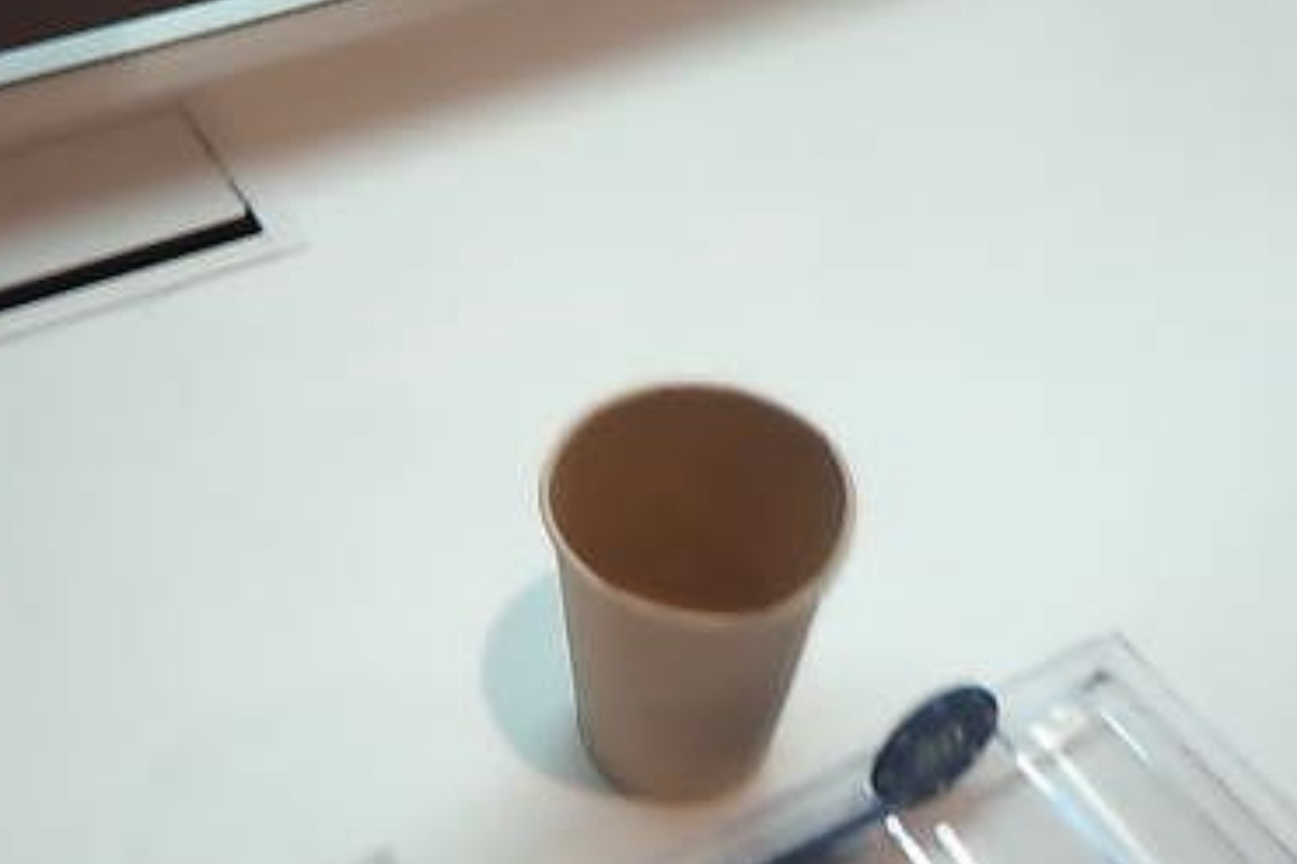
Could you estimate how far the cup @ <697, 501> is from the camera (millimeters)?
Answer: About 409 mm
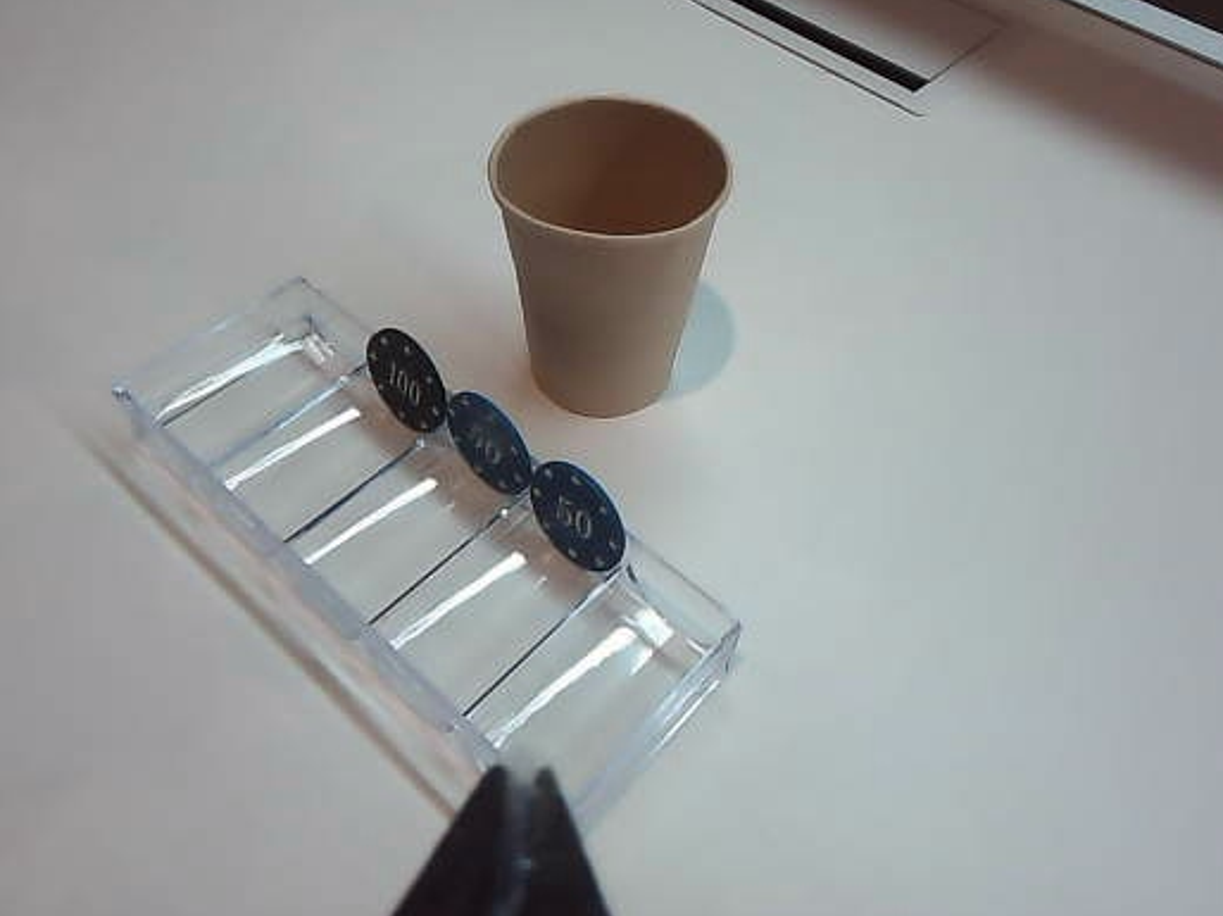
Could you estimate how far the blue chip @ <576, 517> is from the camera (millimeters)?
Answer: About 331 mm
